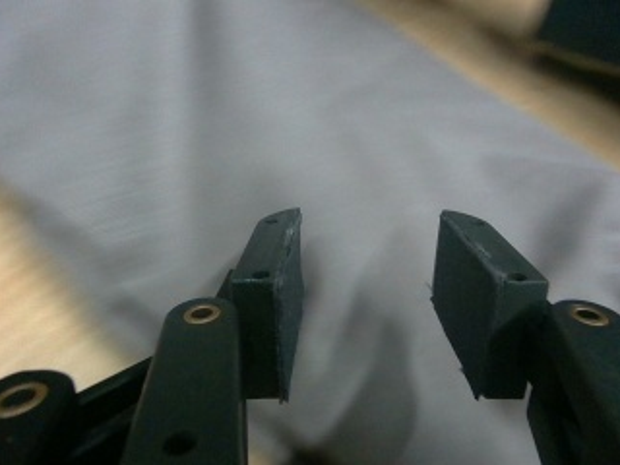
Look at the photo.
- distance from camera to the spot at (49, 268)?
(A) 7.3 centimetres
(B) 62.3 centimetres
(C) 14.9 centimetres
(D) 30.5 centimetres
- (C)
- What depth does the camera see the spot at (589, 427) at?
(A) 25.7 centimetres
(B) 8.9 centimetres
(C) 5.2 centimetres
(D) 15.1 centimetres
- (C)
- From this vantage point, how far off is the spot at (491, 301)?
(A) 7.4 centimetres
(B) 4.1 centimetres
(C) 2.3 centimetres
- (A)
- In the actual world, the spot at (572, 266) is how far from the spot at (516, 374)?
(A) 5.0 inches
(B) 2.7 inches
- (A)
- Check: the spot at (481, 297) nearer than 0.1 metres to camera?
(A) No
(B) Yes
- (B)
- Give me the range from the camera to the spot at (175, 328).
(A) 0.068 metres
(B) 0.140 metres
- (A)
